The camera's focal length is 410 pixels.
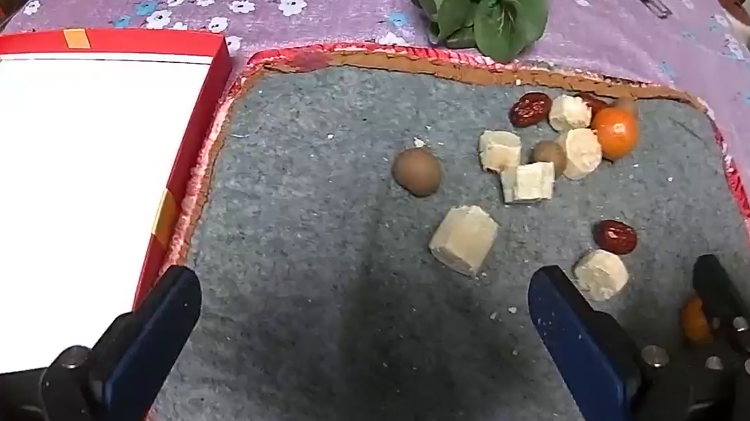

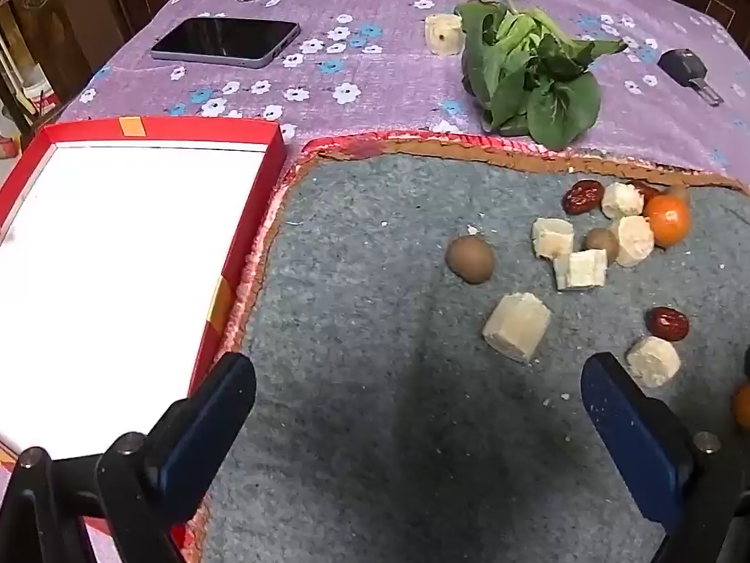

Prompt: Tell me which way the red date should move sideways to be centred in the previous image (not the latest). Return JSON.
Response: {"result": "left"}

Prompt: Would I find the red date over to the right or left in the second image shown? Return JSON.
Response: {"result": "right"}

